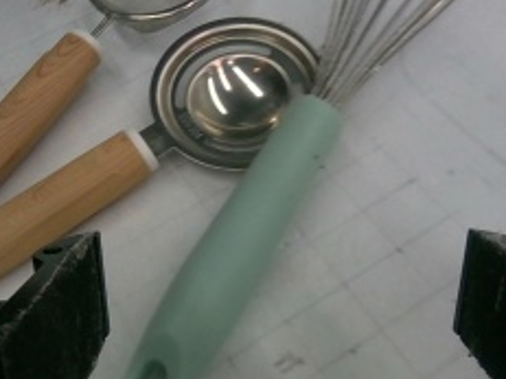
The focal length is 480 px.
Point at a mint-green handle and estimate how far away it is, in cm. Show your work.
Pixel: (217, 279)
Opposite edges: (193, 251), (255, 288)
Size in the image = √((255 - 193)² + (288 - 251)²) = 72 px
True size ≈ 2.3 cm
Distance = focal length · true size / size in the image = 480 · 2.3 / 72 = 15.3 cm
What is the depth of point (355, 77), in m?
0.21
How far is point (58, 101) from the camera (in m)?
0.20
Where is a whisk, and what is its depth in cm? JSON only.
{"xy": [384, 9], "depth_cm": 22.7}
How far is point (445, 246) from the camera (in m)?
0.17
